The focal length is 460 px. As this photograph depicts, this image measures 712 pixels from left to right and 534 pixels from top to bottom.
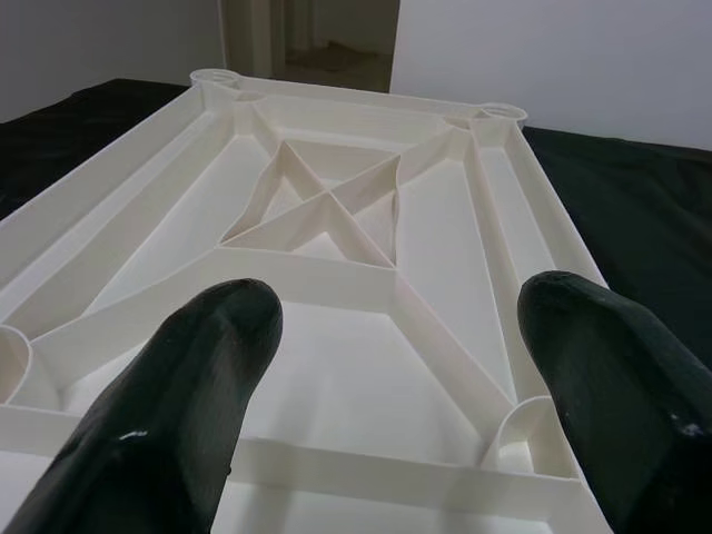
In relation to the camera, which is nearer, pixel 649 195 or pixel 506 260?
pixel 506 260

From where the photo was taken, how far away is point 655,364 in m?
0.06

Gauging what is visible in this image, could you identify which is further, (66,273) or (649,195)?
(649,195)

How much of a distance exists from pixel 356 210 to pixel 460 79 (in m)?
0.32

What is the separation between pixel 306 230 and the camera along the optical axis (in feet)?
0.85

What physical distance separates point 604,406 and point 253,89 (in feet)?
1.42

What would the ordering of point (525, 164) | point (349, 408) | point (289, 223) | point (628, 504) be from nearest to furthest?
point (628, 504) → point (349, 408) → point (289, 223) → point (525, 164)

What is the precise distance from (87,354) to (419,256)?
16.9cm

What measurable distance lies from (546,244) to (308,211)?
0.15 meters

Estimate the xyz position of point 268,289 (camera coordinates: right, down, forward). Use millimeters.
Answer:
(-21, 4, 99)

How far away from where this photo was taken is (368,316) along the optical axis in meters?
0.21

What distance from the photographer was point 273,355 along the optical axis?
97 millimetres

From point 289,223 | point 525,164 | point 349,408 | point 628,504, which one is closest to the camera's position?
point 628,504

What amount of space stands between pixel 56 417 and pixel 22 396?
20mm

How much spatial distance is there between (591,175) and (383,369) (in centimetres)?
34.1

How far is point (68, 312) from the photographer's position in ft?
0.64

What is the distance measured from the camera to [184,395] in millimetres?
61

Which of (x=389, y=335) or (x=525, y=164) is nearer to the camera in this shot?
(x=389, y=335)

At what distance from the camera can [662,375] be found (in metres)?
0.06

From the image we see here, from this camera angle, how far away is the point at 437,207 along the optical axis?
1.030 ft

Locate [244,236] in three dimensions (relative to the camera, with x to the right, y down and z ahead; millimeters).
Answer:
(-61, -19, 230)

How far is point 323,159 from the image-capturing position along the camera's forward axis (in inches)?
13.70

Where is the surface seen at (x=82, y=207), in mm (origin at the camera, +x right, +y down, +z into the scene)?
(-152, -36, 238)
